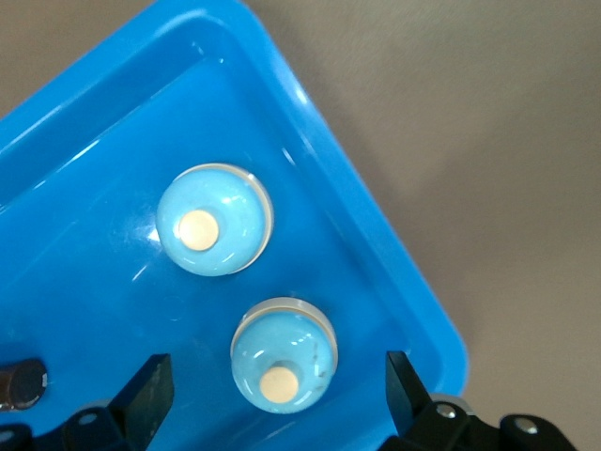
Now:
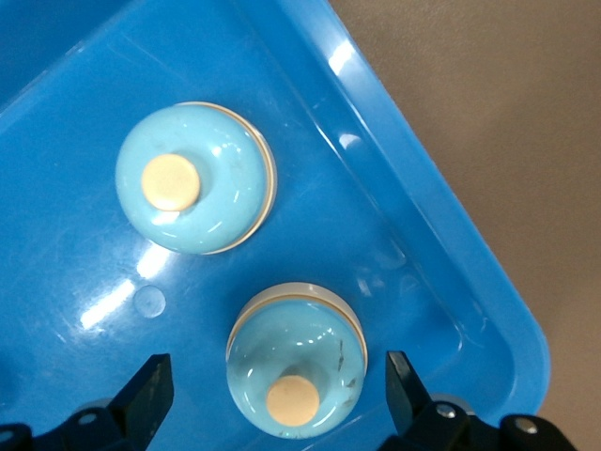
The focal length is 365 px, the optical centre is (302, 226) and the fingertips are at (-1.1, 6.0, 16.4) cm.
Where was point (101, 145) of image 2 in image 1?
[142, 188]
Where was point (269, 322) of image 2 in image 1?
[264, 328]
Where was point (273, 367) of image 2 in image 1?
[266, 360]
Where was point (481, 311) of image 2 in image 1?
[419, 325]
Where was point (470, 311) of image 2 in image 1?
[413, 324]
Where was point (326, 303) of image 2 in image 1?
[306, 314]
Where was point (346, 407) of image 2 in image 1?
[318, 391]
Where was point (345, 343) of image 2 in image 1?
[318, 344]
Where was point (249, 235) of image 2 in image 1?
[251, 261]
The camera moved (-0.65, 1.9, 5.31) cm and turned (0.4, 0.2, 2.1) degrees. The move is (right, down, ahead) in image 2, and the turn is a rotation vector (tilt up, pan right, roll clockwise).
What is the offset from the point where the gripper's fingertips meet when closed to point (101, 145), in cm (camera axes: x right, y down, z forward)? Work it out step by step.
Match in image 1: (142, 188)
Lens distortion: small
Corrected for the turn = (142, 188) rotated by (-0.4, -0.2, -2.1) degrees = (139, 196)
Shift in y = 196 - 145 = 51 px
Pixels from centre = 196 - 226 = -30 px
Depth = (focal length * move down - pixels from centre * move ahead) / shift = (365 * 1.9 - (-30) * 5.31) / 51 = (693.5 - (-159.3)) / 51 = 852.8 / 51 = 16.7 cm
Right of the camera = (x - centre x) * depth / focal length = (101 - 302) * 16.7 / 365 = -9.2 cm
Down from the camera = (y - centre y) * depth / focal length = (145 - 226) * 16.7 / 365 = -3.7 cm
From the fingertips = (right, down, depth) - fingertips = (-9.2, -3.7, 16.7) - (-1.1, 6.0, 16.4) = (-8.1, -9.7, 0.3) cm
Between the fingers? no
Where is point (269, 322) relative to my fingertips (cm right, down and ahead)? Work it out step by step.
Match in image 1: (264, 328)
Lens distortion: small, but the point shifts too little to triangulate reliably
Depth by eye ≈ 14.6 cm
Right of the camera = (x - centre x) * depth / focal length = (269 - 302) * 14.6 / 365 = -1.3 cm
Down from the camera = (y - centre y) * depth / focal length = (322 - 226) * 14.6 / 365 = 3.8 cm
From the fingertips = (right, down, depth) - fingertips = (-1.3, 3.8, 14.6) - (-1.1, 6.0, 16.4) = (-0.2, -2.2, -1.8) cm
Between the fingers? no
